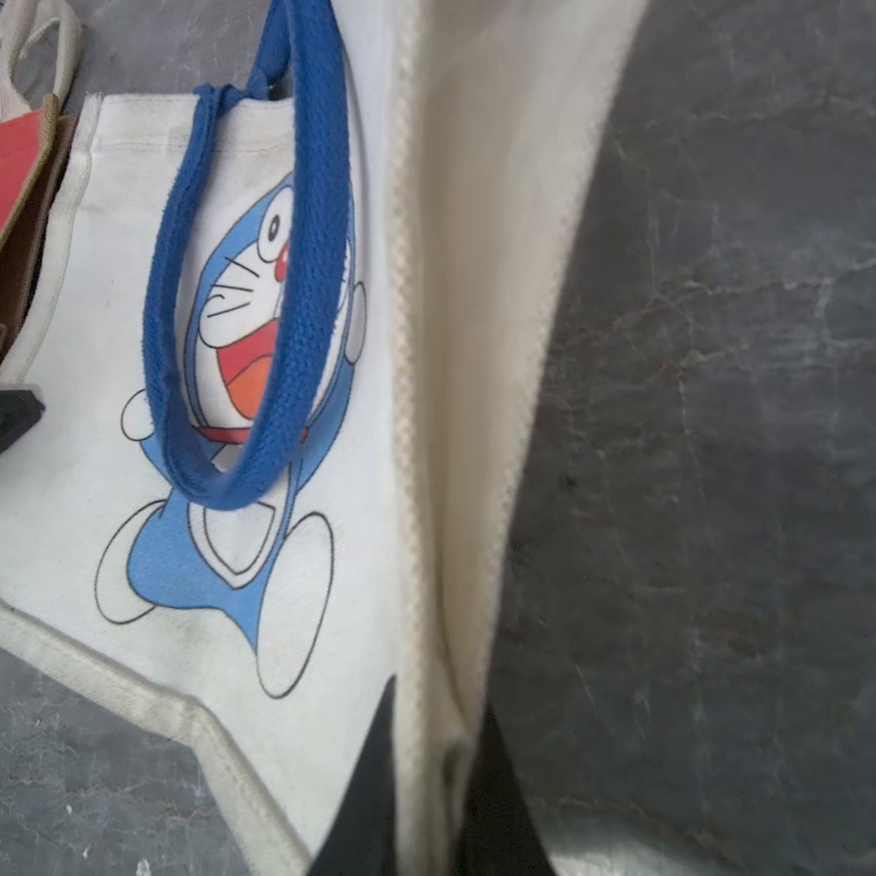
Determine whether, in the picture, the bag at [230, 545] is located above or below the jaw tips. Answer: above
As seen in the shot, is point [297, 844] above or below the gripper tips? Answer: below
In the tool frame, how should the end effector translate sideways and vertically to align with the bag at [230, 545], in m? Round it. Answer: 0.08 m to the left, 0.04 m down
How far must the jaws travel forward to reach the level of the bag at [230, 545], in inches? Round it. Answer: 3 in
